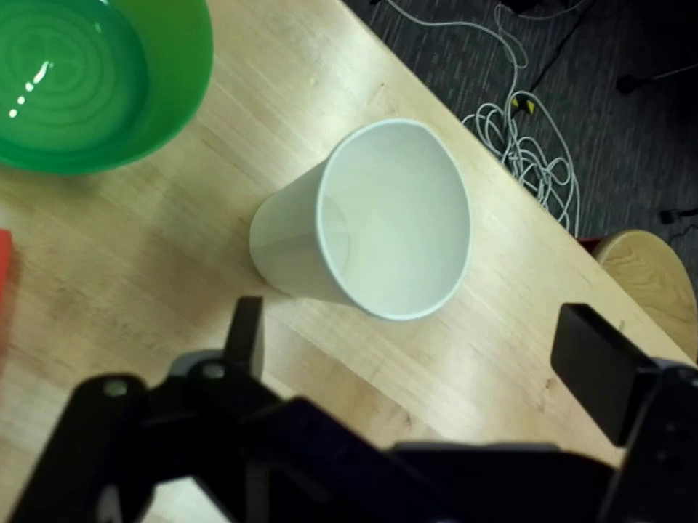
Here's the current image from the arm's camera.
<question>distance camera the white cup at (295, 243)
Answer in mm.</question>
<answer>208 mm</answer>
<question>At what distance from the camera does the desk at (276, 110) appear in mm?</question>
<answer>290 mm</answer>
<question>Tell me how far into the scene the green bowl at (178, 86) sits, measured from the camera. Answer in mm.</question>
<answer>234 mm</answer>
<question>i need the depth for the spot at (117, 172)
Answer in mm.</question>
<answer>243 mm</answer>
<question>I need the depth offset of the spot at (680, 314) relative to the spot at (48, 72), please. Answer in mm.</question>
<answer>885 mm</answer>
<question>Camera distance of the spot at (524, 30) in mm?</question>
<answer>2060 mm</answer>
<question>If I drew a straight line from the desk at (276, 110) to the spot at (117, 172), how long would it be in mm?</question>
<answer>93 mm</answer>
<question>How far does the camera sit from the spot at (243, 107) in mm?</question>
<answer>280 mm</answer>
